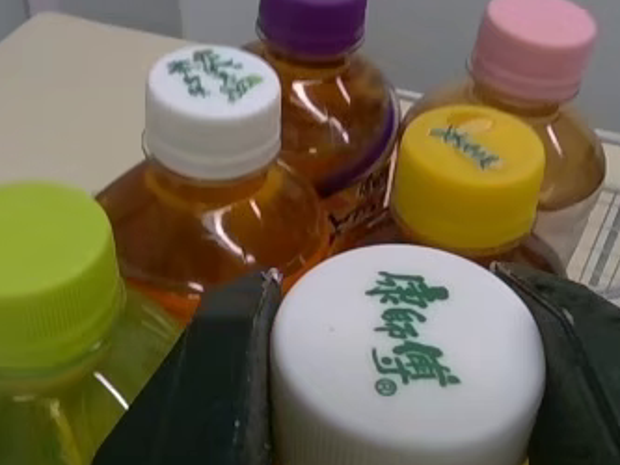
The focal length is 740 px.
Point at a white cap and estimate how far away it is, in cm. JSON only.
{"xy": [404, 352], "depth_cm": 8.0}
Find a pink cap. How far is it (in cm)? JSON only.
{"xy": [533, 49], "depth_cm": 18.7}
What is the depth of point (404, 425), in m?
0.073
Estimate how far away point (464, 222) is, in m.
0.131
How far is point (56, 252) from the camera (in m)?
0.126
